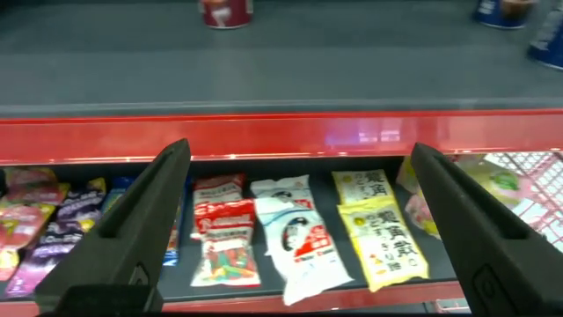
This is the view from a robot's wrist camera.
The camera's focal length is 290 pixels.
In this photo, of the spot at <486, 27> and the spot at <530, 301>, the one closer to the camera is the spot at <530, 301>.
The z-distance from the camera to the spot at <233, 211> is 56.9 centimetres.
The distance separating the spot at <152, 122> and the spot at <545, 272> is roughly 23.4 centimetres.
The real-world distance between the spot at <530, 301> and the spot at <486, 27> is approximately 42.5 centimetres.
The distance separating the spot at <383, 287> and the spot at <342, 239> is roughly 11.0 centimetres.
The scene depth at the spot at <545, 272> is 6.8 centimetres.
Between the spot at <152, 122> and the spot at <342, 239>, the one lying at greater depth is the spot at <342, 239>.
